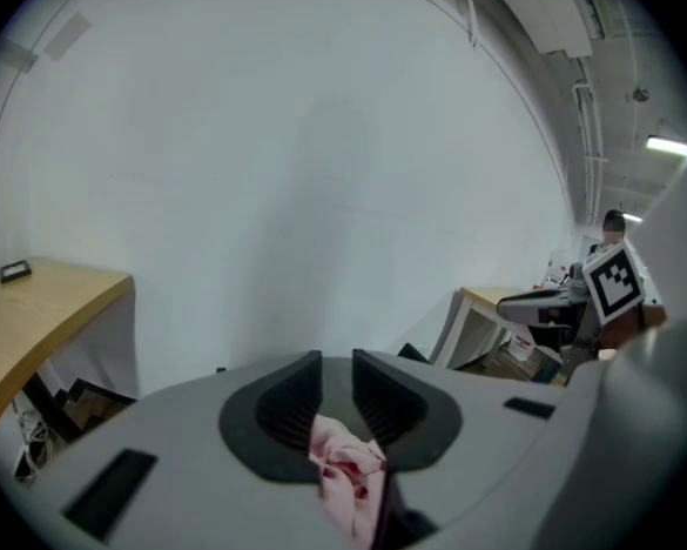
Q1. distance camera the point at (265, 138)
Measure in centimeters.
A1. That's 33.7 centimeters.

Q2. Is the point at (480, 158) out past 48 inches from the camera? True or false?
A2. false

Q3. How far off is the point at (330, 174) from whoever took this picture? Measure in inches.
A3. The camera is 16.7 inches from the point at (330, 174).

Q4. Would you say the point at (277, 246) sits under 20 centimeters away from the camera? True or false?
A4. false

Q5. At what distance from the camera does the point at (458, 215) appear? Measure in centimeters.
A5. Somewhere near 62.3 centimeters.

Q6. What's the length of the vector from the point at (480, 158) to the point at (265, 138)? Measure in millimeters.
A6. 820 millimeters or so.

